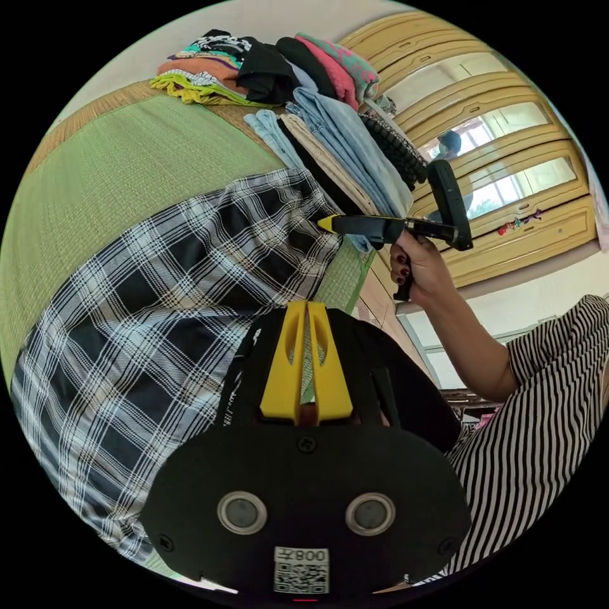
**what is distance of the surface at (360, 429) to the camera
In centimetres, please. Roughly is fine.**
5 cm

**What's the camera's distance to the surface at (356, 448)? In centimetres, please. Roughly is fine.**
4 cm

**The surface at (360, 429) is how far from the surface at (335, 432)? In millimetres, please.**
8 mm

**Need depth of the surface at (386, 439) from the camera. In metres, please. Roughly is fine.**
0.05 m

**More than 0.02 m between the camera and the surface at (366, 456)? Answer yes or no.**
Yes

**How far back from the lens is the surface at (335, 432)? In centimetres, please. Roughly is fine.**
5 cm

